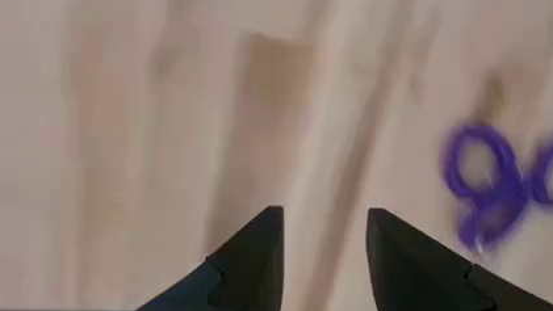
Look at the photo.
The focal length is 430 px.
> camera to the keychains located at [515, 179] distance pls
Measure in inches. Return JSON.
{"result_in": 10.6}
> gripper has to go left to reach the keychains located at [515, 179]? Return JSON.
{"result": false}
